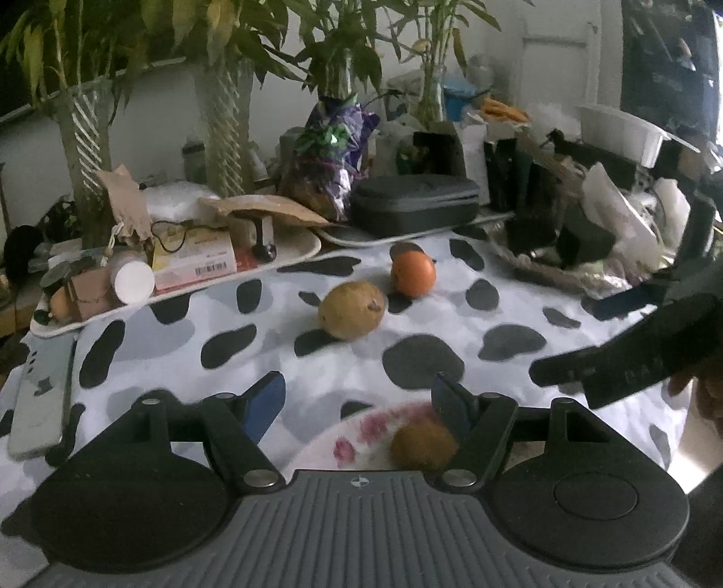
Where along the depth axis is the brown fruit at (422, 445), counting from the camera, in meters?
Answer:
0.18 m
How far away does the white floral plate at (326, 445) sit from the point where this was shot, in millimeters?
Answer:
190 mm
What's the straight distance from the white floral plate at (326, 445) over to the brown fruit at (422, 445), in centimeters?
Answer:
6 cm
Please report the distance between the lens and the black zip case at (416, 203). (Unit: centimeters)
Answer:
46 cm
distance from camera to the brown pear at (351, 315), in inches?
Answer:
11 in
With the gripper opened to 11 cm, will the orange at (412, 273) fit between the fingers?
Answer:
yes
